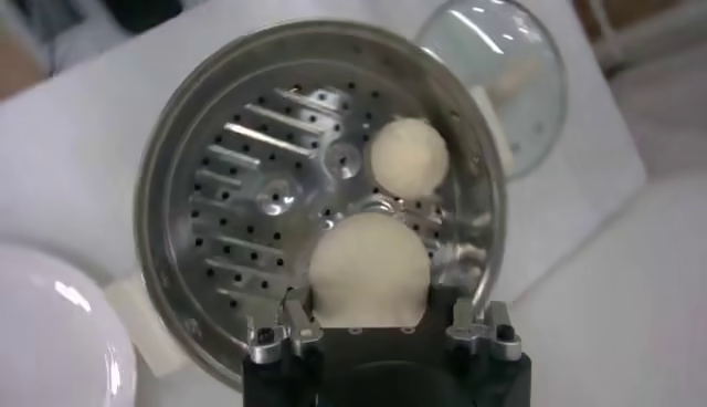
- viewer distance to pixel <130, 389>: 41.2 cm
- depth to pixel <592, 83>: 62.4 cm
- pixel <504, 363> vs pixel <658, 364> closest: pixel <504, 363>
